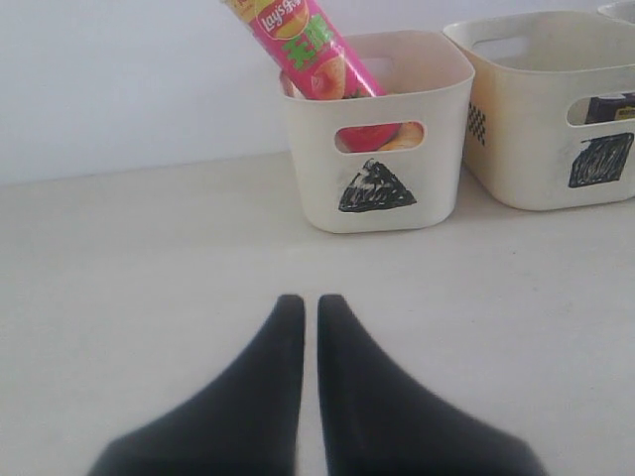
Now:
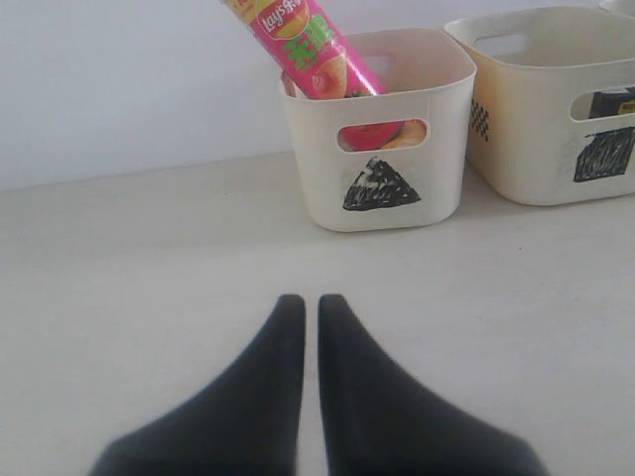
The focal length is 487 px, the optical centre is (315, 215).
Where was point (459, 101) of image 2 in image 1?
[457, 104]
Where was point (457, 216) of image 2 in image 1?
[453, 219]
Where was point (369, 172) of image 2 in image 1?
[366, 173]
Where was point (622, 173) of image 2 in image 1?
[617, 178]
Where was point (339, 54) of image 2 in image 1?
[338, 54]
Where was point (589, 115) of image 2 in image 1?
[586, 120]
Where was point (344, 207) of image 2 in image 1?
[340, 208]
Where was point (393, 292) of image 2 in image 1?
[387, 293]
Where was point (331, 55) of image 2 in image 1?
[331, 55]
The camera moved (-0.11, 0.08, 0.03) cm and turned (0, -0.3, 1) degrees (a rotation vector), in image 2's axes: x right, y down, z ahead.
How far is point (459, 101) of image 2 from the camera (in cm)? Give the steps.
Match in image 1: (457, 104)
Lens distortion: small
With the camera's turn undone = (457, 104) rotated by (0, 0.3, -1) degrees = (458, 101)
Parallax in x = 458 − 459 = -1 px, too small to triangulate
Depth by eye ≈ 40.8 cm
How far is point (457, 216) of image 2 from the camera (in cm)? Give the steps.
Match in image 1: (453, 219)
Lens distortion: small
With the camera's turn undone = (453, 219) rotated by (0, 0.3, -1) degrees = (456, 217)
Parallax in x = 456 − 457 = -1 px, too small to triangulate
Depth by eye ≈ 48.7 cm
